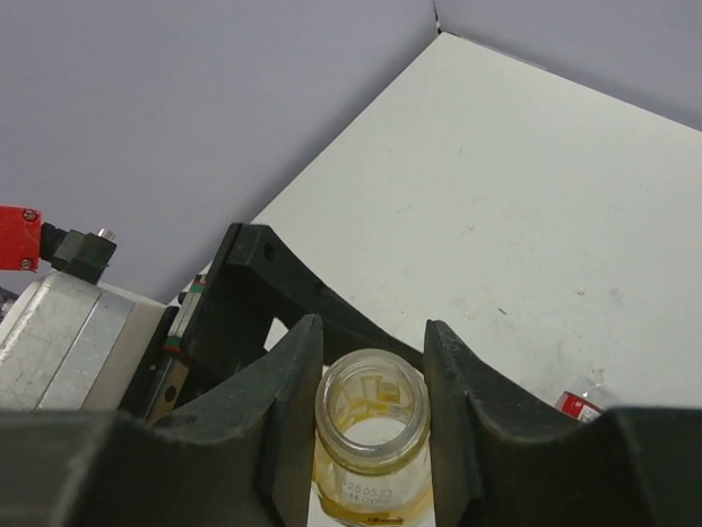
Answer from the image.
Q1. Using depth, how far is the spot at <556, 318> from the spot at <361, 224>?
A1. 30 cm

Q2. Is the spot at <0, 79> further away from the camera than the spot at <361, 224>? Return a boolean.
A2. False

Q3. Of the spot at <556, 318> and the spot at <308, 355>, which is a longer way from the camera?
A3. The spot at <556, 318>

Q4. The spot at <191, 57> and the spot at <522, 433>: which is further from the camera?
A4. The spot at <191, 57>

